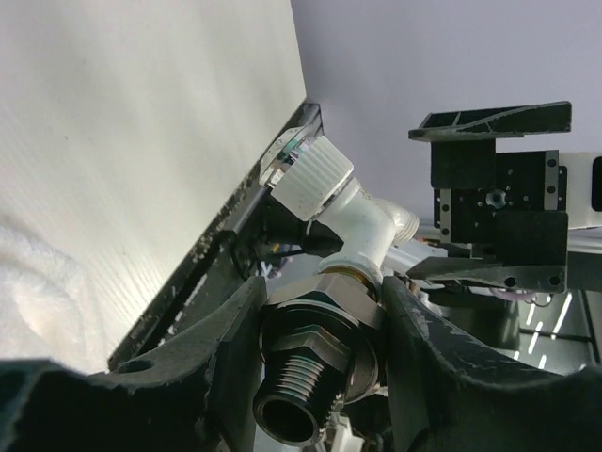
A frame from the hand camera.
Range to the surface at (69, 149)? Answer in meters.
Approximately 0.311 m.

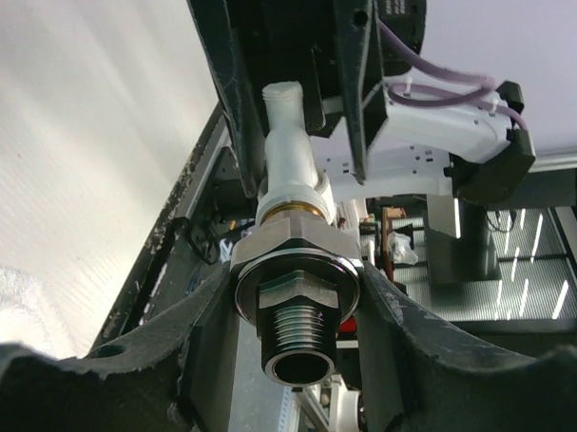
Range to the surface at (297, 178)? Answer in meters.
Approximately 0.166 m.

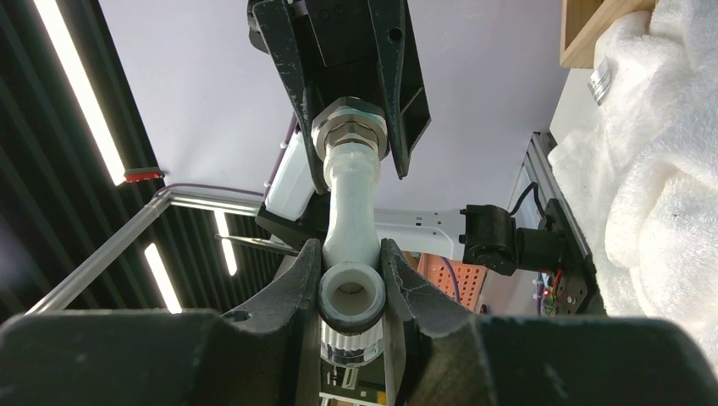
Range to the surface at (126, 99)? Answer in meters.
Approximately 2.290 m.

